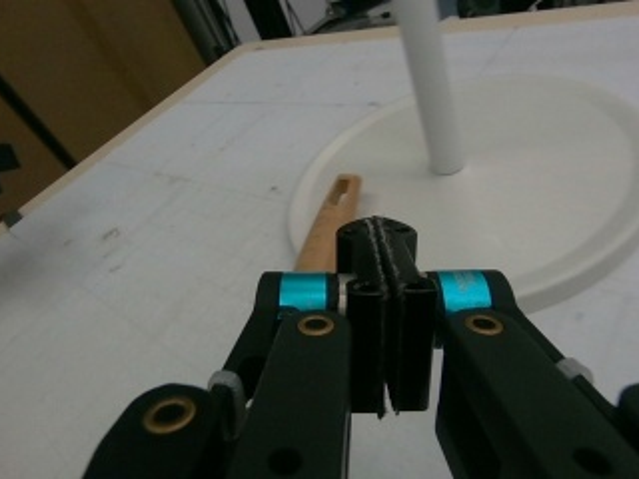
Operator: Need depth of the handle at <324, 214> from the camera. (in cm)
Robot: 23.6cm
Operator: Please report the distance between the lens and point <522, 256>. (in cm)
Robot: 19.4cm
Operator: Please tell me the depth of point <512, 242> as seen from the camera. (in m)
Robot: 0.201m
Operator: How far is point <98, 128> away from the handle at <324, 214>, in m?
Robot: 2.009m
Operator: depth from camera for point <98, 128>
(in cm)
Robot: 192.5cm
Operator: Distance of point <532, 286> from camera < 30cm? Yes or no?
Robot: yes
